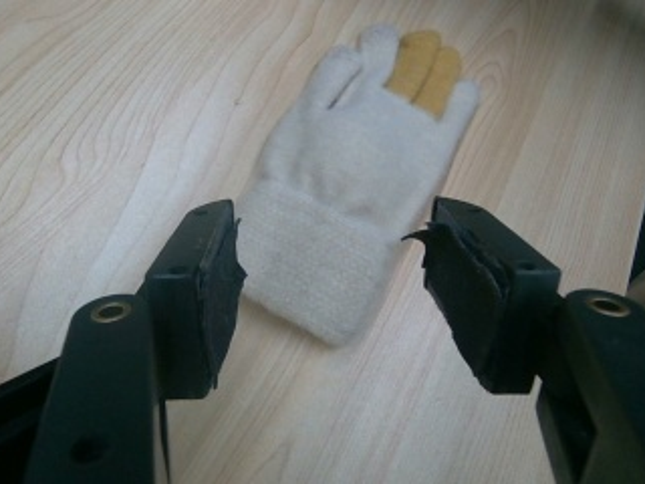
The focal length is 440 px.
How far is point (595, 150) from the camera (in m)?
0.271
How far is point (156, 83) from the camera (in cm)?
23.5
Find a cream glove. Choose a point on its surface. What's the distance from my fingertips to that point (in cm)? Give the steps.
Where the fingertips would meet: pixel (323, 223), depth ≈ 10.8 cm
Cream glove: pixel (359, 150), depth ≈ 20.8 cm
Forward = object depth - fingertip depth = 20.8 - 10.8 = 10.0 cm
Right of the fingertips ≈ 2.1 cm
Down from the fingertips ≈ -3.9 cm
Straight-line distance = √(forward² + right² + down²) = √(10.0² + 2.1² + (-3.9)²) = 10.9 cm
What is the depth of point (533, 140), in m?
0.266
